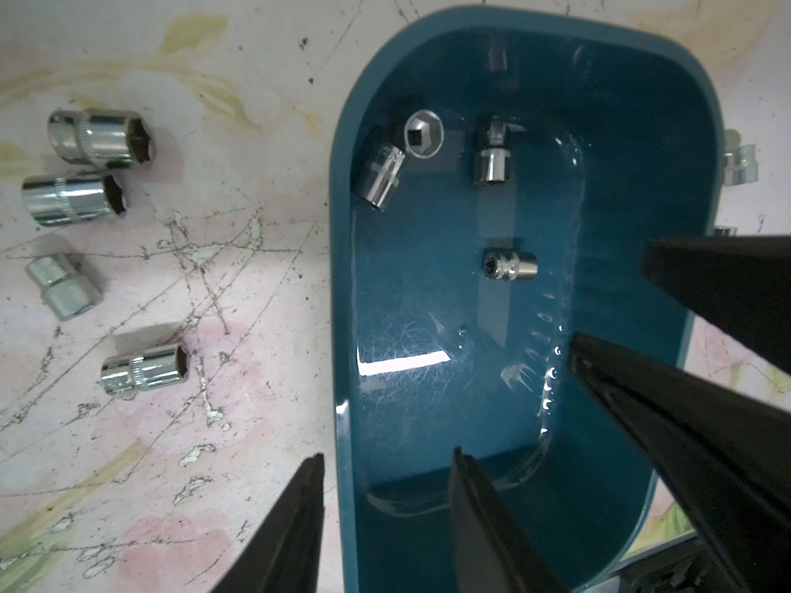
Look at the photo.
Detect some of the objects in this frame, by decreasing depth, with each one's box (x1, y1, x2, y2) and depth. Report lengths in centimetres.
- blue plastic bin: [330, 7, 722, 593]; 19.0 cm
- silver metal socket: [483, 251, 538, 281]; 18.6 cm
- silver metal socket: [474, 147, 511, 185]; 16.6 cm
- silver metal socket: [355, 142, 405, 210]; 15.0 cm
- silver metal socket: [403, 110, 444, 159]; 14.6 cm
- silver metal socket: [100, 342, 188, 396]; 14.4 cm
- silver metal socket: [25, 254, 102, 321]; 13.1 cm
- silver metal socket: [22, 171, 126, 227]; 12.0 cm
- silver metal socket: [47, 109, 155, 169]; 11.8 cm

